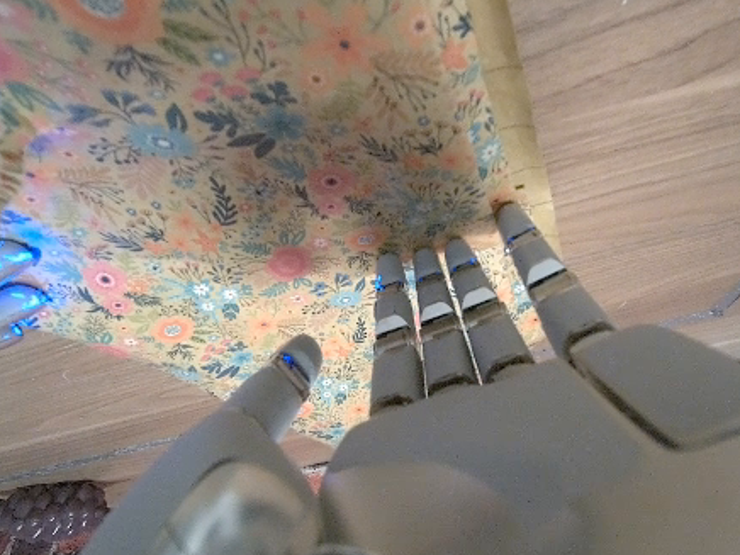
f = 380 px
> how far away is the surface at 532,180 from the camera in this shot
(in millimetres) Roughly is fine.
Seen from the camera, the surface at 532,180 lies at a depth of 148 mm.
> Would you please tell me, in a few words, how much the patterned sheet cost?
Sorry, the photo can't show that.
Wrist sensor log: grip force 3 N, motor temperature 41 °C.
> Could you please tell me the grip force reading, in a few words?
Grip force is 3 N.
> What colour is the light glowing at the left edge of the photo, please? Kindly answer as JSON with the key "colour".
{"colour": "blue"}
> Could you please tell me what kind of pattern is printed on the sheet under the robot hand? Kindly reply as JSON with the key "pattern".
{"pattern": "floral"}
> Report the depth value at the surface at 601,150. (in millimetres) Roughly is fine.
Looking through the camera, the surface at 601,150 is about 157 mm away.
